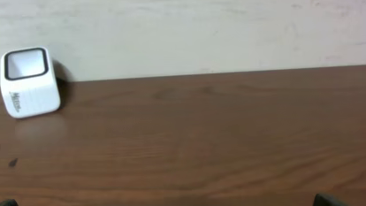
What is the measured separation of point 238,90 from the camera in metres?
0.550

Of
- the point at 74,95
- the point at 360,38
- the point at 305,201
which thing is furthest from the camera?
the point at 360,38

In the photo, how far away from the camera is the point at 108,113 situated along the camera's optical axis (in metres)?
0.483

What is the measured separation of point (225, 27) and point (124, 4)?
0.640 feet

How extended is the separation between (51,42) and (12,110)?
0.533 ft

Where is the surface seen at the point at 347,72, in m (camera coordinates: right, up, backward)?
(0.338, 0.063, -0.620)

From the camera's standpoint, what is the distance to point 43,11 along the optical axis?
515mm

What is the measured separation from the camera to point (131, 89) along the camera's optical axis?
56.2 centimetres

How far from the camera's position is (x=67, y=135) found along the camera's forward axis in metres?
0.428

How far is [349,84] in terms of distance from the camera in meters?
0.569

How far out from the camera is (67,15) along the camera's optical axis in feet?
1.714

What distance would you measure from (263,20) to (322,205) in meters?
0.518

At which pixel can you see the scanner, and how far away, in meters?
(29, 81), 0.444 meters

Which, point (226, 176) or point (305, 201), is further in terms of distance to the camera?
point (226, 176)

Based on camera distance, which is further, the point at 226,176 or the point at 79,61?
the point at 79,61

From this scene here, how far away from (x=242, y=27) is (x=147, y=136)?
0.291 meters

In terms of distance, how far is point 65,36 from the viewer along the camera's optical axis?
54.1 centimetres

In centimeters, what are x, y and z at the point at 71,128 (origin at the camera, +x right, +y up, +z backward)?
(-17.9, -4.0, -44.5)
